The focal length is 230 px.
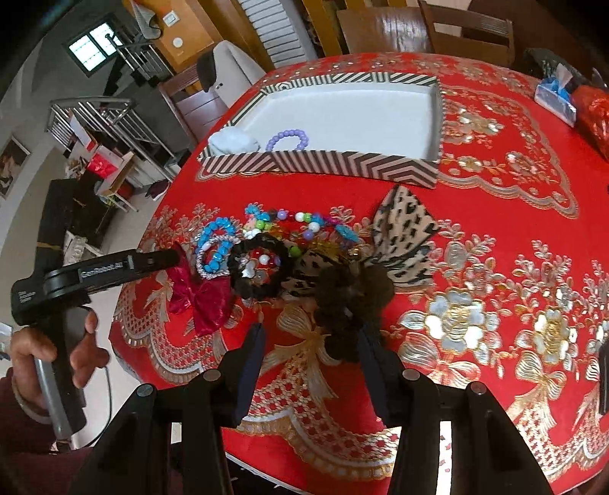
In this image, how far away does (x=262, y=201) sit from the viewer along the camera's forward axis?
26.0 cm

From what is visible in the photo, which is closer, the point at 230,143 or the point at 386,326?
the point at 386,326

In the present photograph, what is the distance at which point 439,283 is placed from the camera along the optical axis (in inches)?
6.39

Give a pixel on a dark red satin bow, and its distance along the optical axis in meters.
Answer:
(201, 300), 0.209 meters

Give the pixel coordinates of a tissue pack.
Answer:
(553,96)

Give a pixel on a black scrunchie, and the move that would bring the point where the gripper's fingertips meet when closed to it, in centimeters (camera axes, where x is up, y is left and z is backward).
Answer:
[259,270], offset (3.6, 4.6, -9.2)

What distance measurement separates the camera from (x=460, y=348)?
0.138 meters

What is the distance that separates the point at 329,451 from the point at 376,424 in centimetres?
4.1

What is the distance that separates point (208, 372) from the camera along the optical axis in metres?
0.076

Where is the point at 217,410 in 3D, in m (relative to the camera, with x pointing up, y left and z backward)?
(-0.047, 0.030, -0.065)

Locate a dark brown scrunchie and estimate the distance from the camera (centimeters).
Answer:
[350,300], 15.4 centimeters

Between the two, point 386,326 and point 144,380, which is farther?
point 144,380

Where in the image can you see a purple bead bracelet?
[287, 138]

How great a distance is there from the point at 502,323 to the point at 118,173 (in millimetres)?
2774

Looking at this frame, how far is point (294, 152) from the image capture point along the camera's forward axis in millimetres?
222

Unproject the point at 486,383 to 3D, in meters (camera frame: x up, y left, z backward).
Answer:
(-0.083, -0.131, -0.119)

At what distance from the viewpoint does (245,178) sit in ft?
0.956

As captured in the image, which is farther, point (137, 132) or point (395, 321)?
point (137, 132)

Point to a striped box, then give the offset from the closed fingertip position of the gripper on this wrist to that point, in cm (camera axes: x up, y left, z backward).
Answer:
[323,162], offset (14.7, -1.6, -9.3)

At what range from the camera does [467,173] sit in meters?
0.189

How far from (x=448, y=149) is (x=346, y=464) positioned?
323 mm

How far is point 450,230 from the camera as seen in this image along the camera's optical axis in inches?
6.87

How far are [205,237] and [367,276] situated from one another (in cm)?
19.5
